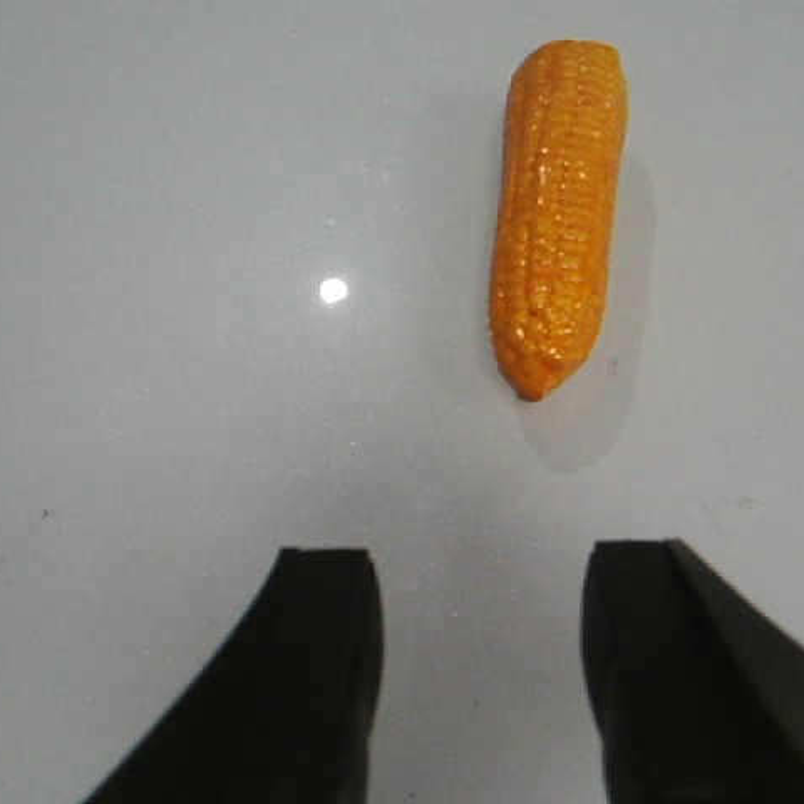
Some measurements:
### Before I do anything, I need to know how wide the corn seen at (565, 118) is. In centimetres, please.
About 3.7 centimetres.

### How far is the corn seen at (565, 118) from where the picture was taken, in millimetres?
About 279 millimetres.

